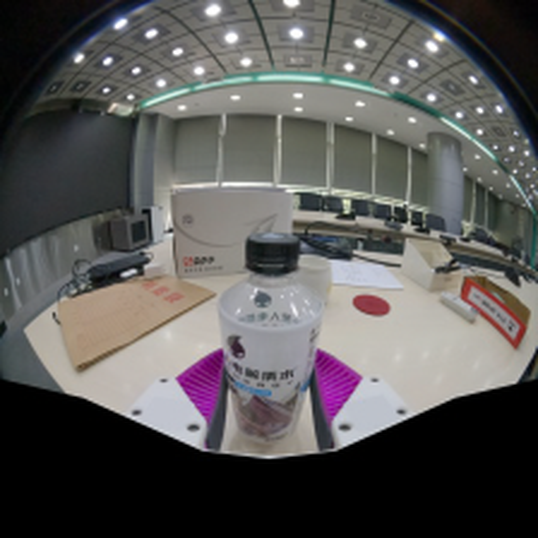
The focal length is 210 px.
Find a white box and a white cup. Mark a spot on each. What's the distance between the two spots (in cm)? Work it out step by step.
White box: at (212, 226), depth ≈ 49.0 cm
White cup: at (315, 272), depth ≈ 38.6 cm
Gap in the image plane ≈ 24.9 cm
Depth gap = 49.0 - 38.6 = 10.4 cm
Total distance = √(gap in the image plane² + depth gap²) = √(24.9² + 10.4²) = 27.0 cm
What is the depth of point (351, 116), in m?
3.58
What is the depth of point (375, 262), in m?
0.70
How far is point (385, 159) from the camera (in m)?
4.65
